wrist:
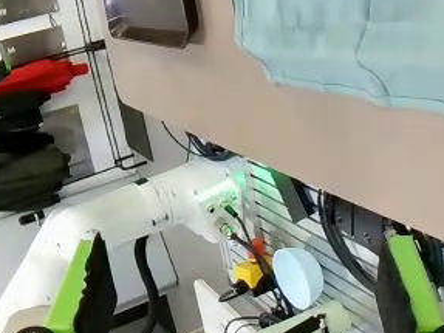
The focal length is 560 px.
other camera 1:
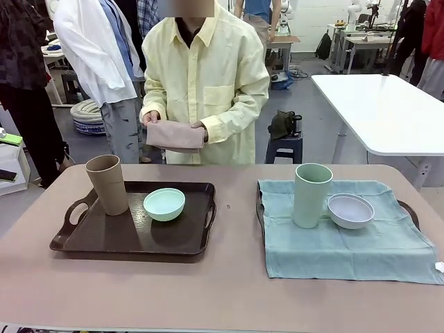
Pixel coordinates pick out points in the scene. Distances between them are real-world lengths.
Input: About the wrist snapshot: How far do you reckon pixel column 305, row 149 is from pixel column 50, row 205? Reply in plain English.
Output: The Euclidean distance from pixel column 305, row 149 to pixel column 50, row 205 measures 14.0 feet.
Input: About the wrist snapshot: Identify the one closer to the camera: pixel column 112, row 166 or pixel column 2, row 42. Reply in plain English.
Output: Weighing pixel column 112, row 166 against pixel column 2, row 42 for camera distance, the nearer is pixel column 2, row 42.
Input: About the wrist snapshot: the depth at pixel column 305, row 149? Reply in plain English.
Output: Relative to the camera, pixel column 305, row 149 sits at a depth of 2.0 feet.
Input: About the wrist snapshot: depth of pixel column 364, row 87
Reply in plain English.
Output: Pixel column 364, row 87 sits 1.5 feet from the camera.
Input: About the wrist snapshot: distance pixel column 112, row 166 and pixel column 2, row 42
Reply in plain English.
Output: The segment joining pixel column 112, row 166 and pixel column 2, row 42 has a length of 4.6 feet.
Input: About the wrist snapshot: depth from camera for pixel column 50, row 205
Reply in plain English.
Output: The distance between the lens and pixel column 50, row 205 is 15.0 feet.
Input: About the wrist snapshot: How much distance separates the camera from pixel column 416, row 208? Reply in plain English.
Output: The distance between the lens and pixel column 416, row 208 is 1.6 feet.
